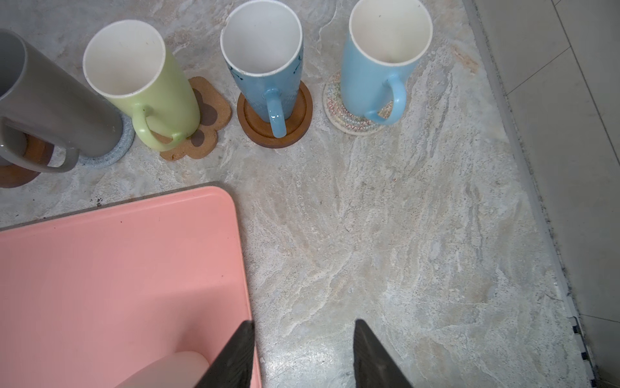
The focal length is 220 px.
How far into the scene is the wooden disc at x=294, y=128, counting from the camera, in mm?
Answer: It's about 309 millimetres away.
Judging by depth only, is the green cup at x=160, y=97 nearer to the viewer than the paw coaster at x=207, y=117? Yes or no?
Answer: yes
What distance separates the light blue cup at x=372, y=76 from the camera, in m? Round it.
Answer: Approximately 0.23 metres.
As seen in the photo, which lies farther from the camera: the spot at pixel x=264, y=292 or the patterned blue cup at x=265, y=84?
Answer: It would be the spot at pixel x=264, y=292.
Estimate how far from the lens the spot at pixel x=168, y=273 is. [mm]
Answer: It's about 286 millimetres away.
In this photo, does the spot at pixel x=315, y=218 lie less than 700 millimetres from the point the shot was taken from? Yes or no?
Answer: yes
